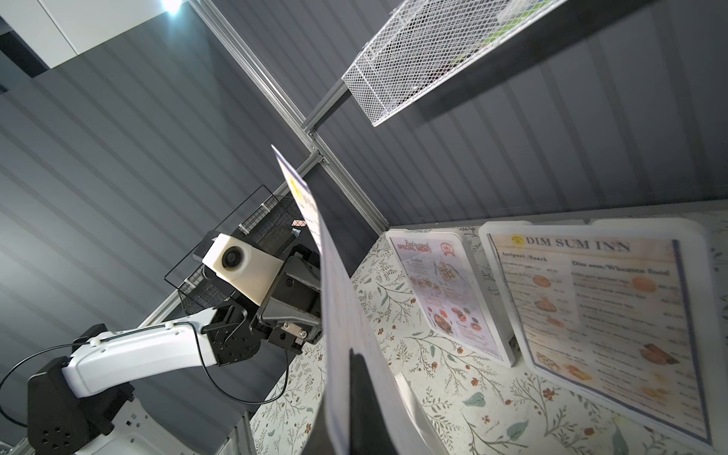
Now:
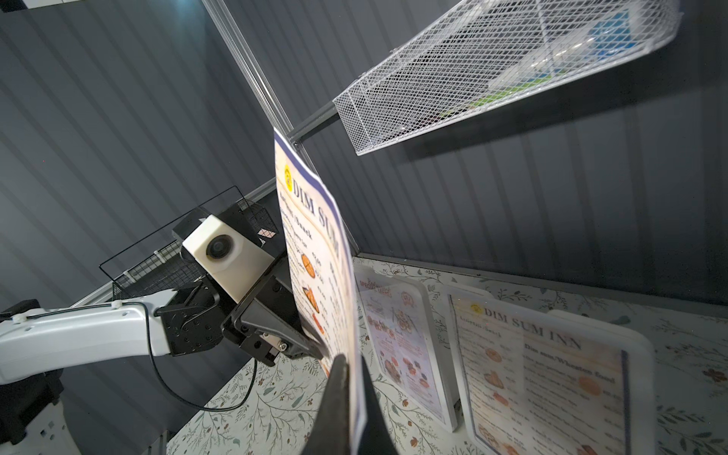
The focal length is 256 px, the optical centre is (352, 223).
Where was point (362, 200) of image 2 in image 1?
[384, 173]
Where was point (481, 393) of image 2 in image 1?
[534, 322]
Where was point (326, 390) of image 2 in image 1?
on the gripper
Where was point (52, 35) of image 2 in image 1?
[84, 82]
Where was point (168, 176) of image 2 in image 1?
[204, 188]
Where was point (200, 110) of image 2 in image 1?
[219, 120]
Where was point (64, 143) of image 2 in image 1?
[114, 176]
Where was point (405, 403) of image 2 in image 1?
[460, 350]
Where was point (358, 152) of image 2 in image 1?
[374, 123]
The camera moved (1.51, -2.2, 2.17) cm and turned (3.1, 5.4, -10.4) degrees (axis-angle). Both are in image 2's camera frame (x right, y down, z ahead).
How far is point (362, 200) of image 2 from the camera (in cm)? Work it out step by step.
Match in image 1: (384, 173)
Lens distortion: small
With the camera's turn undone = (384, 173) rotated by (-3.1, -5.4, 10.4) degrees = (367, 192)
Parallax in y = 192 − 200 = -8 px, too small to triangulate
Depth ≈ 81.0 cm
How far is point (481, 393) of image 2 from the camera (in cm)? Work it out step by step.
Match in image 1: (534, 322)
Lens distortion: small, but non-square pixels can throw off triangulation
Depth ≈ 30.1 cm
